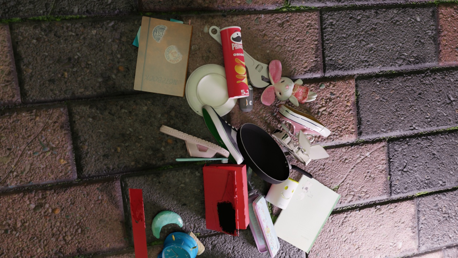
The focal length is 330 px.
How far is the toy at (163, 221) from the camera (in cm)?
109.9
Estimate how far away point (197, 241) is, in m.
1.102
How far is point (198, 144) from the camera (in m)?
1.035
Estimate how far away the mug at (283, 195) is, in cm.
115.3
